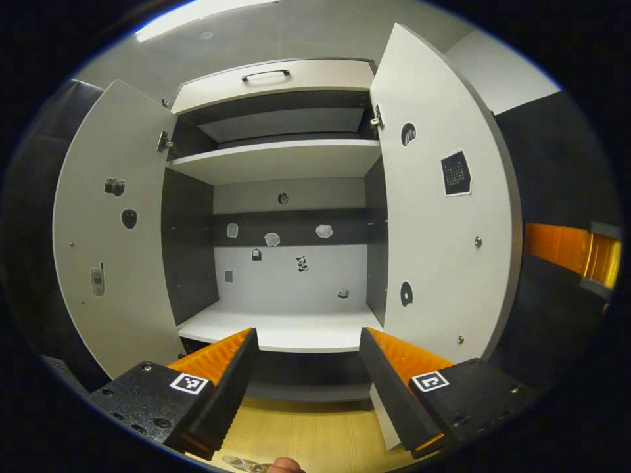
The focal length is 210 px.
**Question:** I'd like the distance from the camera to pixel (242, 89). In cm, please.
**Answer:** Judging by eye, pixel (242, 89) is 35.5 centimeters from the camera.

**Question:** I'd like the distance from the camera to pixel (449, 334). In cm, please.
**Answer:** Judging by eye, pixel (449, 334) is 15.1 centimeters from the camera.

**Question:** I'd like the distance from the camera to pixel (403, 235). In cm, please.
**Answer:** Judging by eye, pixel (403, 235) is 28.2 centimeters from the camera.

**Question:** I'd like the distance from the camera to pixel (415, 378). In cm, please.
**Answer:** Judging by eye, pixel (415, 378) is 6.4 centimeters from the camera.

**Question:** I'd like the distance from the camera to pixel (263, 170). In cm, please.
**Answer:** Judging by eye, pixel (263, 170) is 51.5 centimeters from the camera.

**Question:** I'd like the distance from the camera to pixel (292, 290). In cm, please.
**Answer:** Judging by eye, pixel (292, 290) is 62.4 centimeters from the camera.

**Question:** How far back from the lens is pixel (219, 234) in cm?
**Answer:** From the lens, pixel (219, 234) is about 62.2 centimeters away.

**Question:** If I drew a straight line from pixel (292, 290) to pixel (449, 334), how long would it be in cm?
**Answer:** Pixel (292, 290) and pixel (449, 334) are 52.0 centimeters apart.

